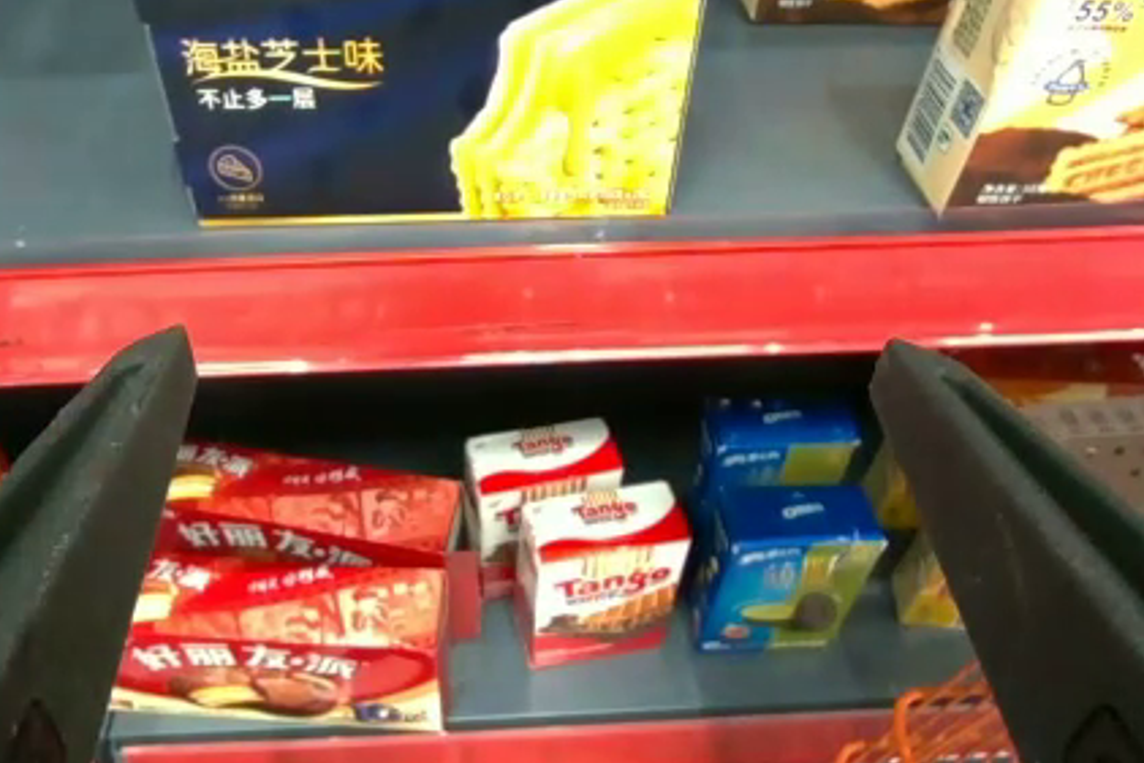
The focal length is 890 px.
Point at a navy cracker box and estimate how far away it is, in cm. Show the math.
Position in the image: (422, 50)
Edges: (158, 62), (691, 62)
Size in pixels = 691 - 158 = 533 px
True size ≈ 16.5 cm
Depth = focal length * true size / size in pixels = 890 * 16.5 / 533 = 27.6 cm
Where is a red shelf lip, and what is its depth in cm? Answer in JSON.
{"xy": [707, 297], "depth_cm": 33.5}
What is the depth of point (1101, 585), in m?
0.080
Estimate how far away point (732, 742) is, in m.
0.578
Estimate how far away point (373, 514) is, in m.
0.566
